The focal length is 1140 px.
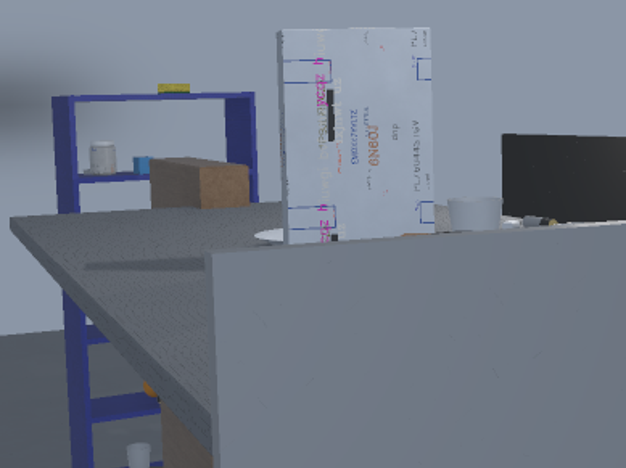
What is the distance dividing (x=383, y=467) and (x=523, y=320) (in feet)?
0.46

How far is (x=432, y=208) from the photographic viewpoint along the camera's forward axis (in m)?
1.51

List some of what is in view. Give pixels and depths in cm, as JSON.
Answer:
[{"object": "box", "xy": [354, 132], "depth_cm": 148.3}]

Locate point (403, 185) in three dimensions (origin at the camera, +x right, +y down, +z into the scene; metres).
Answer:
(0.119, -0.064, 1.502)

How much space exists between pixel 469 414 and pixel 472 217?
30.45 inches

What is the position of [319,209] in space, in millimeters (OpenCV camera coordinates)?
(8, -31, 1485)

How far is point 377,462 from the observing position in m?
0.77

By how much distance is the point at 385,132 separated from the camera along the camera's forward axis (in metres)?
1.49

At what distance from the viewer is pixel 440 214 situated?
217.9 cm

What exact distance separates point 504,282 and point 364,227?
28.13 inches

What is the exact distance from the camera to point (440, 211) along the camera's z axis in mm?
2244

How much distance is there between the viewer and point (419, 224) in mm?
1511

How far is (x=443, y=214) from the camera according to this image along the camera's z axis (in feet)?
7.14

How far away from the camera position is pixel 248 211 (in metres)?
2.37

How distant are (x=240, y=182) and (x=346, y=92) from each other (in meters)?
1.03
